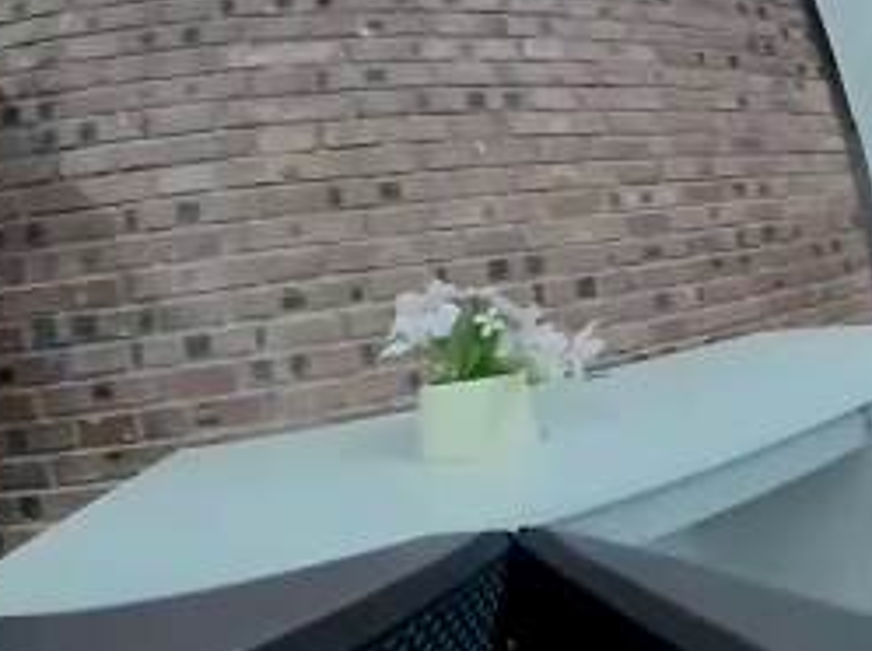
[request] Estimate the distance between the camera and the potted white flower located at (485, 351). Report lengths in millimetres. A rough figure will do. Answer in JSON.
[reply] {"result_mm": 506}
